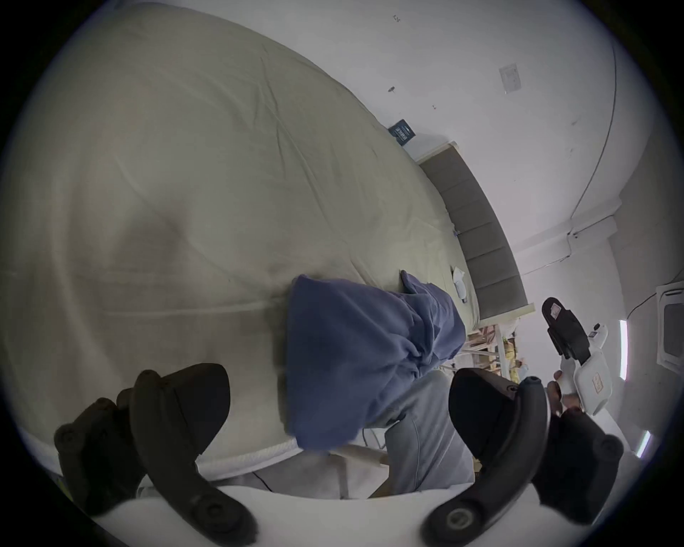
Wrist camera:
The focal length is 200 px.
Input: Identify whichever of the spot at (297,173) and the spot at (383,220) lies farther from the camera.
Output: The spot at (383,220)
Input: What's the front-to-back distance from the spot at (365,186) to the spot at (441,217), relative to the camera? Round it.
Output: 54 cm
Input: what is distance of the spot at (249,405) to the camera
Round it.
Output: 10 cm
Input: What's the depth to the spot at (186,284)? Round it.
Output: 10 cm
Input: The spot at (267,378) — depth? Round it.
Output: 11 cm
Input: Measure how far the spot at (297,173) and the spot at (441,217) are from each other. Round it.
Output: 87 cm
